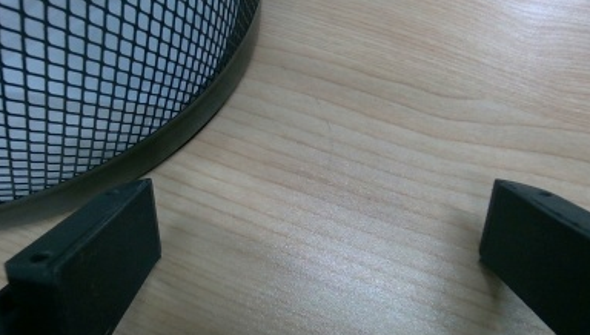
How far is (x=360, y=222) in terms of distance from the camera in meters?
0.145

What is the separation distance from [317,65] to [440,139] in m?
0.074

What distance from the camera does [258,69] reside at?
0.589 feet

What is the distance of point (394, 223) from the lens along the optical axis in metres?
0.144

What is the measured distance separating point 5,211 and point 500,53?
0.248m

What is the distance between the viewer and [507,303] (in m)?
0.131

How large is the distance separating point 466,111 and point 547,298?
0.353 feet

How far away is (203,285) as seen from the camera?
134 mm

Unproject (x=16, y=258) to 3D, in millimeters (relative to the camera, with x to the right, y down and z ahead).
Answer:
(-51, 17, 59)

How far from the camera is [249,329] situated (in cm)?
12.7

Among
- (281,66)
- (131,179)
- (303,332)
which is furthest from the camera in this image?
(281,66)

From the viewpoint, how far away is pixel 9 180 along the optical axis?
124mm

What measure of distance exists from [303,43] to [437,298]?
0.468 feet

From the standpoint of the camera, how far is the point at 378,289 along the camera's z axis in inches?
5.25

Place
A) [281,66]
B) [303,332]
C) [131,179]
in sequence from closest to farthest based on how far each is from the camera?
[303,332] → [131,179] → [281,66]

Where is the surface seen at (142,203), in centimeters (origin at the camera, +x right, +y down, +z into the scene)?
(-4.1, 1.0, 8.8)

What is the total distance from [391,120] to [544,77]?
0.291 feet

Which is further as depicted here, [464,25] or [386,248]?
[464,25]

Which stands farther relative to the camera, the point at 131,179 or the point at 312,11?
the point at 312,11

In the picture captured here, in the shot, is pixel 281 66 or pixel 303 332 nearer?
pixel 303 332

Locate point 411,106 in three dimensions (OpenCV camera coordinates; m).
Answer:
(0.059, -0.031, 0.170)

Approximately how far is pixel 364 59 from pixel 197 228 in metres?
0.123

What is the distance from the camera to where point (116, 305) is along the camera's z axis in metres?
0.078
